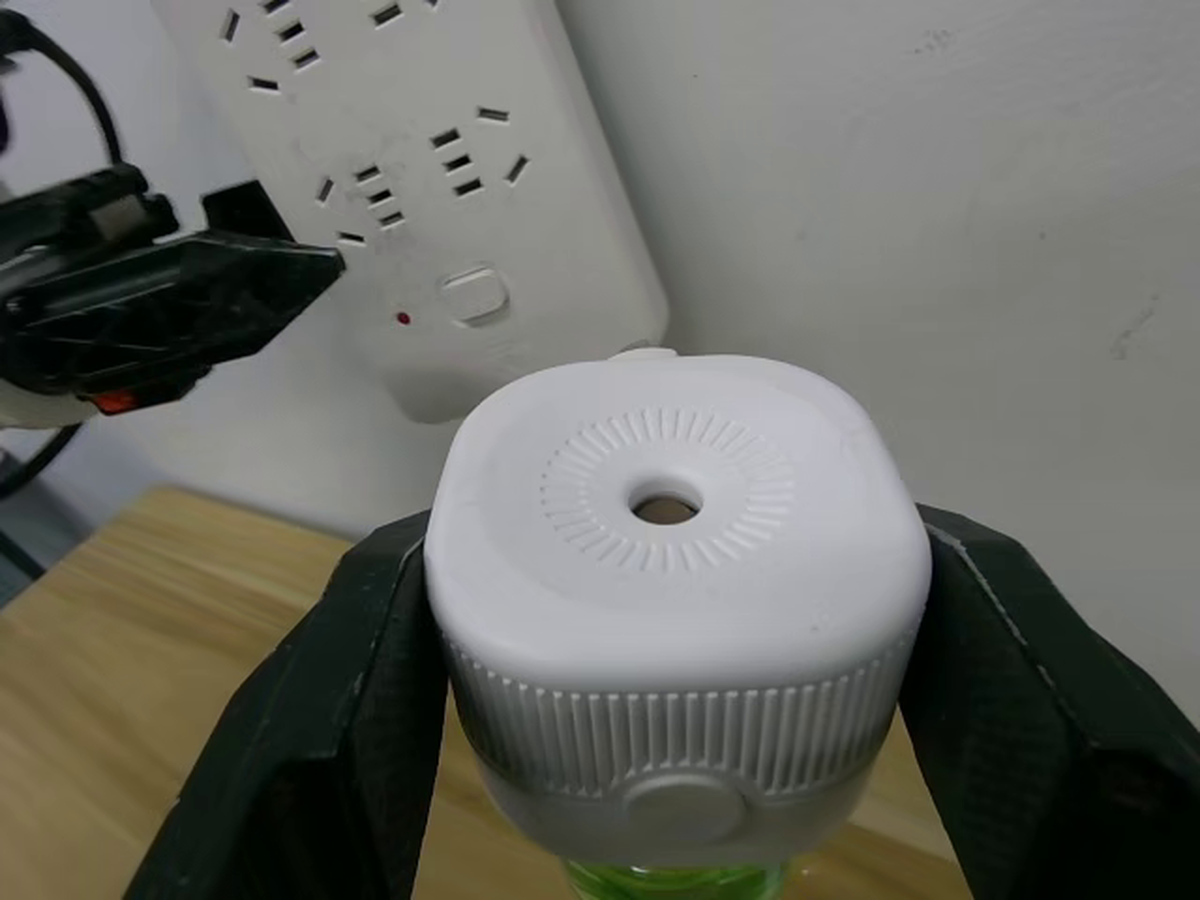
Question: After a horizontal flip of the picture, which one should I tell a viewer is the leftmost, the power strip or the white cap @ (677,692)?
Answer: the white cap

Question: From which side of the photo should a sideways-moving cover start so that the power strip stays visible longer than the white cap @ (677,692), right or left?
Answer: right

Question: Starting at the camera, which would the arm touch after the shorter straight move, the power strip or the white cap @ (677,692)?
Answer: the white cap

